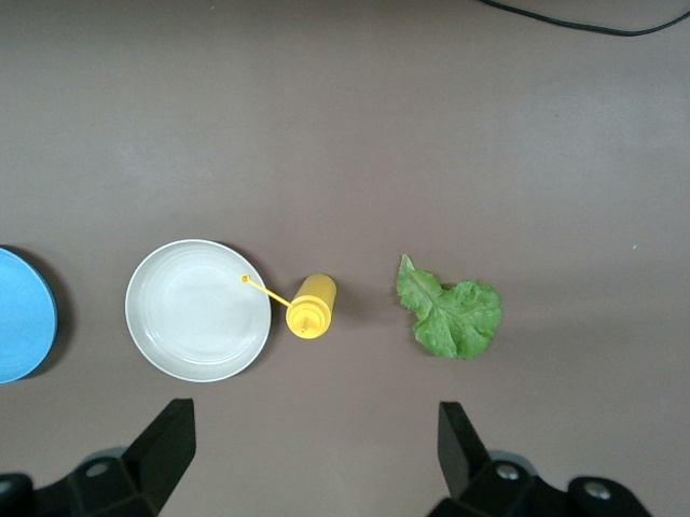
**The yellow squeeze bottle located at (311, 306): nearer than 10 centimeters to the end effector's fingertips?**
No

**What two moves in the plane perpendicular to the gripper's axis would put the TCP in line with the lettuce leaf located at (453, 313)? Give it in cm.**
Move 15.7 centimeters right and 5.9 centimeters down.

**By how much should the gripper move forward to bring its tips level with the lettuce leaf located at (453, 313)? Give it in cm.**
39.5 centimeters along the approach axis.

